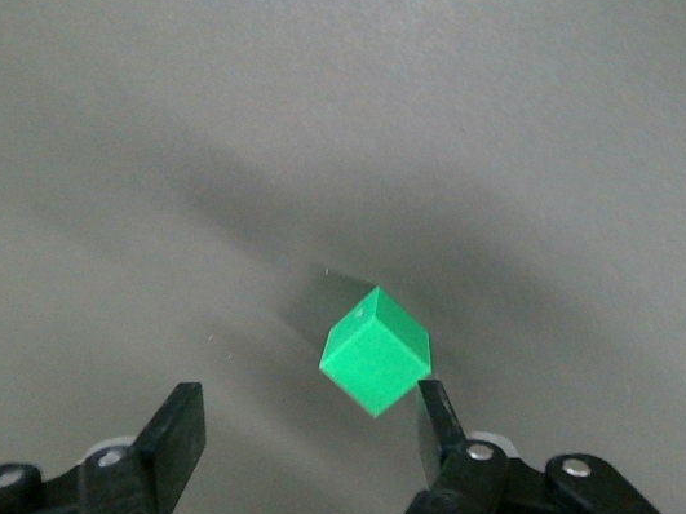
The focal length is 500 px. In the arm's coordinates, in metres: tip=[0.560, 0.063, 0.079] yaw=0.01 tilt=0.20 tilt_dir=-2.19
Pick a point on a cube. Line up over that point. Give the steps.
Cube: at (374, 350)
Spot straight below the gripper: (334, 345)
Offset right in the image ≈ 0.017 m
Offset up in the image ≈ 0.001 m
Image right, in the arm's axes = (cos(yaw), sin(yaw)) = (cos(0.01), sin(0.01)) = (1.000, 0.010)
Image up, in the arm's axes = (-sin(yaw), cos(yaw)) = (-0.010, 1.000)
Move = offset right · image right + offset up · image up = 0.017 · (1.000, 0.010) + 0.001 · (-0.010, 1.000) = (0.017, 0.001) m
Goal = tip + move = (0.560, 0.063) + (0.017, 0.001) = (0.577, 0.064) m
Length of the move = √(0.017² + 0.001²) = 0.017 m
Already lined up (within 0.02 m)? 0.017 < 0.02, so yes
